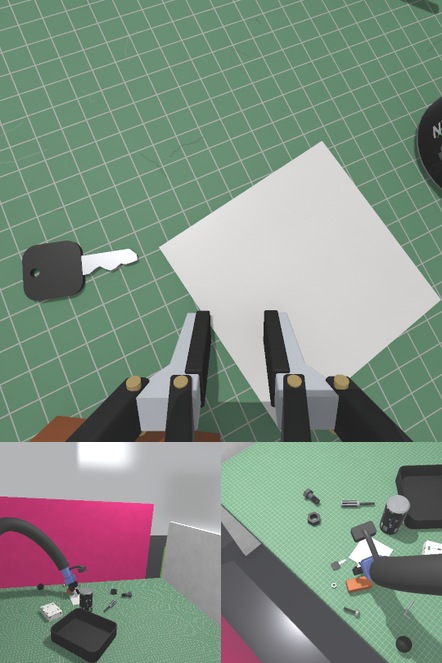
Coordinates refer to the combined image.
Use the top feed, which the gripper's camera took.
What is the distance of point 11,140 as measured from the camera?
0.157 m

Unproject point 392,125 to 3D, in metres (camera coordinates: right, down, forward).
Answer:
(0.096, -0.053, 0.170)

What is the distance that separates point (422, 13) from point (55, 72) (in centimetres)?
21.5

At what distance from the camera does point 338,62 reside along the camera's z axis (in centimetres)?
17.5

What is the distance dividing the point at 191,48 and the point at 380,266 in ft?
0.501

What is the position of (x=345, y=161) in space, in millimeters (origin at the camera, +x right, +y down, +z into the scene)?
(67, -32, 164)

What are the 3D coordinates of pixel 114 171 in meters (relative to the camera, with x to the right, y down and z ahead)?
(-0.052, -0.025, 0.157)

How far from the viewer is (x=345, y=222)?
0.507ft

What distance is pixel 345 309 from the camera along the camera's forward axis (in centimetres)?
14.7

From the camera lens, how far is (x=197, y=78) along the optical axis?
0.552ft

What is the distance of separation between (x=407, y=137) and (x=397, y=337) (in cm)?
10.7

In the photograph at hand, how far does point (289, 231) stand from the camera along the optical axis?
0.152 m

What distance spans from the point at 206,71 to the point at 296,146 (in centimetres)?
6.3

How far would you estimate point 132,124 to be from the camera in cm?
16.2

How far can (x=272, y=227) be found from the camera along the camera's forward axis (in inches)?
5.99

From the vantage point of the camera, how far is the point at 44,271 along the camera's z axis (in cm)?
14.4
